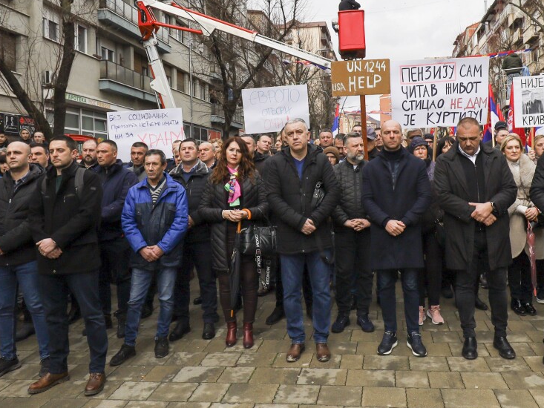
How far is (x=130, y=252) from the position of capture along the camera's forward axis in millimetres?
6248

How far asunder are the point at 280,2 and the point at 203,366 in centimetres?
2201

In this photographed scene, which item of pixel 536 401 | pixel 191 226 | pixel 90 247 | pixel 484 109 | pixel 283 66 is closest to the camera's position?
pixel 536 401

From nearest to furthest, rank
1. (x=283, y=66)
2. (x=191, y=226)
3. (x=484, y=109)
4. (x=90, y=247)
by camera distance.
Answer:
(x=90, y=247) → (x=191, y=226) → (x=484, y=109) → (x=283, y=66)

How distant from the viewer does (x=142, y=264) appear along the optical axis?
5164mm

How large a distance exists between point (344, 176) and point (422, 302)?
182 cm

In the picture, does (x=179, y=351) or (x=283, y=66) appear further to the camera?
(x=283, y=66)

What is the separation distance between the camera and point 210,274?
5692mm

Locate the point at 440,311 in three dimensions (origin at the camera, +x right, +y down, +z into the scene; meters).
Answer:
(1.95, 1.23, 5.94)

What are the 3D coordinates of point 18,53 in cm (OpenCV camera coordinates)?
(-950, -579, 2101)

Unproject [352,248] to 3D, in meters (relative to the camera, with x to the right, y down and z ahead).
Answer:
(0.88, 0.47, 5.61)

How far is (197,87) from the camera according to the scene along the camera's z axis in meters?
41.7

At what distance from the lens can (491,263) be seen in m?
4.47

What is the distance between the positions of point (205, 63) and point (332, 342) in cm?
3412

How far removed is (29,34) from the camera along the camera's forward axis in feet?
70.4

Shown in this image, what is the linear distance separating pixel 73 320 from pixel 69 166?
104 inches

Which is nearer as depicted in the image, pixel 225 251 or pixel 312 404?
pixel 312 404

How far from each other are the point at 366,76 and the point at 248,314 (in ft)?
11.4

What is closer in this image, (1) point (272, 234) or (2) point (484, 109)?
(1) point (272, 234)

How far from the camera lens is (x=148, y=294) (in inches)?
225

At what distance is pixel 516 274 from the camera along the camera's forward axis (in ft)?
18.9

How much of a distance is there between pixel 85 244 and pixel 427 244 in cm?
327

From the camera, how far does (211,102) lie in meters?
41.9
